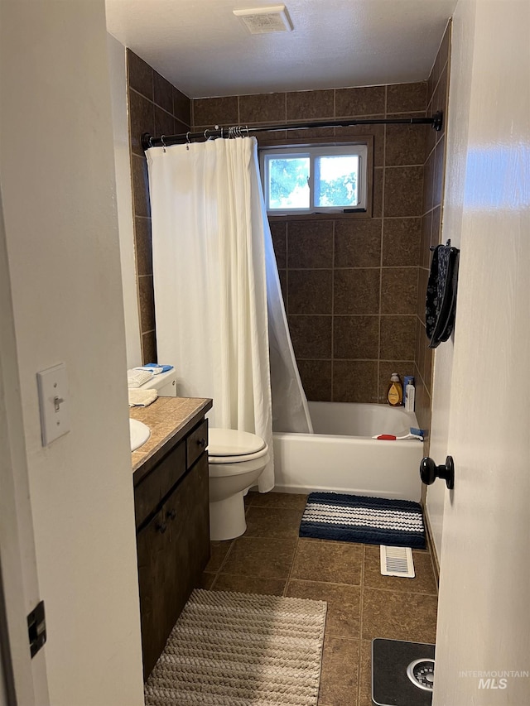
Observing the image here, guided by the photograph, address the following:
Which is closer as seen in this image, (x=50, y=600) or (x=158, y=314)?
(x=50, y=600)

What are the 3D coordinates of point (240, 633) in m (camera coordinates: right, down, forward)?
(-0.09, 1.06, 2.10)

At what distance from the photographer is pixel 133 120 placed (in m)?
2.88

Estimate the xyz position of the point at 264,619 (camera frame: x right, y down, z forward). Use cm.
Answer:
(0, 105, 218)

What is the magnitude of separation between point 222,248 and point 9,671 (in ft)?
8.10

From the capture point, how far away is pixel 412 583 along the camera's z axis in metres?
2.42

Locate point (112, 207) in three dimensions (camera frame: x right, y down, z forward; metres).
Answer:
(-0.29, -0.28, 1.06)

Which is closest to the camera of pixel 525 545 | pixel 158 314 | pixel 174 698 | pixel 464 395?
pixel 525 545

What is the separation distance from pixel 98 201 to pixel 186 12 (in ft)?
5.69

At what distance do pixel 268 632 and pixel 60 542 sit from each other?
1454 millimetres

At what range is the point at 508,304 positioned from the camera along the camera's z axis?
80 centimetres

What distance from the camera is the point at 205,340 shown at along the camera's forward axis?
121 inches

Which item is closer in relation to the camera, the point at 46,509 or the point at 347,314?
the point at 46,509

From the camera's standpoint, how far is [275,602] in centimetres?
229

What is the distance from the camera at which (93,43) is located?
0.98m

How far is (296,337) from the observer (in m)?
3.87

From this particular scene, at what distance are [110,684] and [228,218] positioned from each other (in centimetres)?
229

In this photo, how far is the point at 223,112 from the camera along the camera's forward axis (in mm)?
3656

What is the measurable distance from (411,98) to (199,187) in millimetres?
1478

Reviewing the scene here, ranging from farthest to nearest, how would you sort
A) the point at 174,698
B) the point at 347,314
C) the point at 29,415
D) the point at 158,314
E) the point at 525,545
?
the point at 347,314, the point at 158,314, the point at 174,698, the point at 29,415, the point at 525,545

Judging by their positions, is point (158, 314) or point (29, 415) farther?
point (158, 314)

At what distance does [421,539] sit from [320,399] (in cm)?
138

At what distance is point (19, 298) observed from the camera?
0.79m
